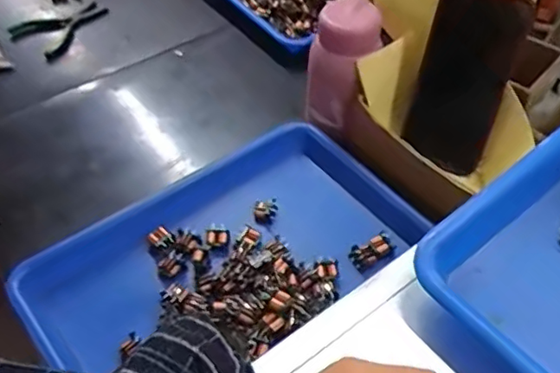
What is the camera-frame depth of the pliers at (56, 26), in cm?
77.0
